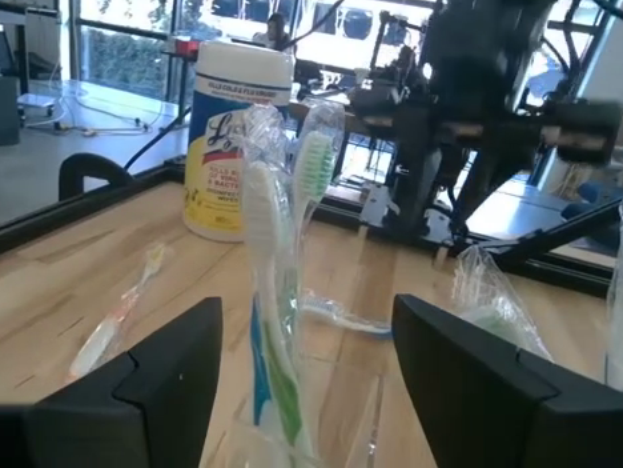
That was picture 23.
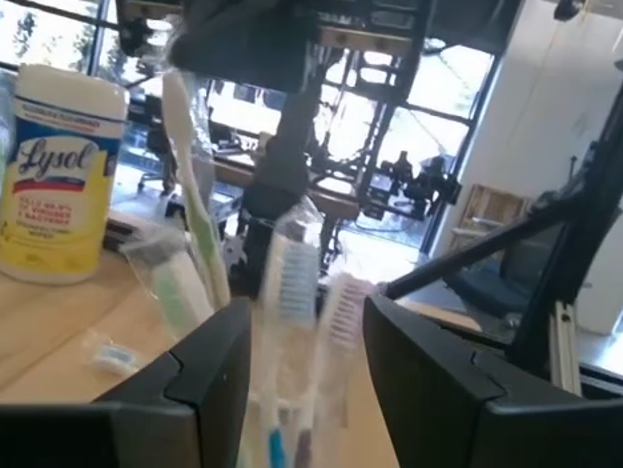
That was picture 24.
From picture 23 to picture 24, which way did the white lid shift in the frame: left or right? Left.
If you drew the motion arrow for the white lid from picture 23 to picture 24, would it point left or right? Left.
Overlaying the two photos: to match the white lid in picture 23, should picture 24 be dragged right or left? Right.
